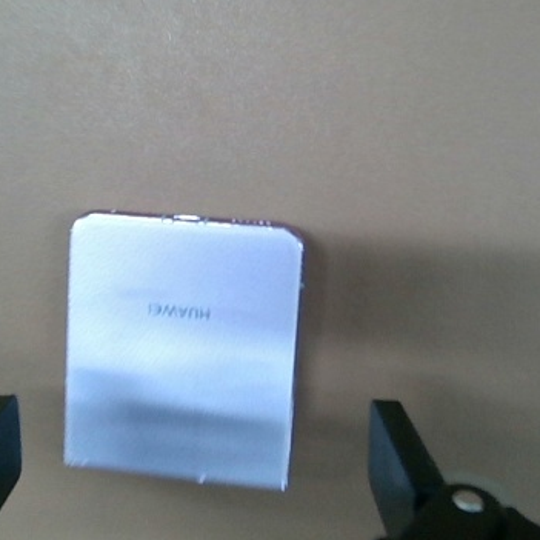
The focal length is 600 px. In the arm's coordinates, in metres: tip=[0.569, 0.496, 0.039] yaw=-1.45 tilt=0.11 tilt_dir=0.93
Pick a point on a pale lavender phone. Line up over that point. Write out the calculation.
Pale lavender phone: pixel (183, 350)
Going straight down, the gripper lands at: (210, 382)
Gap right in the image ~ -0.008 m
Gap up in the image ~ 0.010 m
Image right, in the arm's axes = (cos(yaw), sin(yaw)) = (cos(-1.45), sin(-1.45)) = (0.121, -0.993)
Image up, in the arm's axes = (-sin(yaw), cos(yaw)) = (0.993, 0.121)
Move = gap right * image right + gap up * image up = -0.008 * (0.121, -0.993) + 0.010 * (0.993, 0.121) = (0.009, 0.009) m
Target = tip + move = (0.569, 0.496) + (0.009, 0.009) = (0.578, 0.505) m
Length of the move = sqrt(0.009**2 + 0.009**2) = 0.013 m
Lined up already (within 0.02 m)? 0.013 < 0.02, so yes
